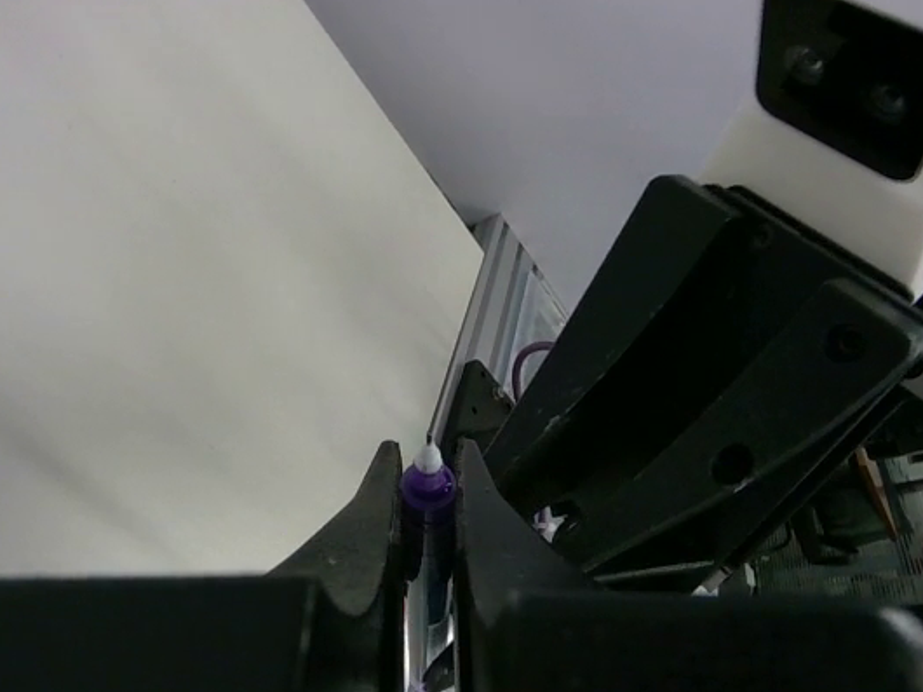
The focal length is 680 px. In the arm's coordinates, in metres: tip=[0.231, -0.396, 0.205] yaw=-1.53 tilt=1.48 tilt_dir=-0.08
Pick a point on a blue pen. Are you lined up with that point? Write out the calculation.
Blue pen: pixel (429, 488)
Going straight down, the gripper lands at: (29, 591)
Error right in the image ≈ -0.013 m, after correcting for the viewing angle (in raw pixels, the point is right of the landing spot)
Error up in the image ≈ -0.013 m, after correcting for the viewing angle (in raw pixels, the point is above the landing spot)
Image right, in the arm's axes = (cos(yaw), sin(yaw)) = (cos(-1.53), sin(-1.53)) = (0.041, -0.999)
Image up, in the arm's axes = (-sin(yaw), cos(yaw)) = (0.999, 0.041)
Move = error right × image right + error up × image up = -0.013 × (0.041, -0.999) + (-0.013) × (0.999, 0.041) = (-0.014, 0.012) m
New position = tip + move = (0.231, -0.396) + (-0.014, 0.012) = (0.217, -0.384) m
Length of the move = √((-0.014)² + 0.012²) = 0.018 m
Lined up (within 0.02 m)? 0.018 < 0.02, so yes
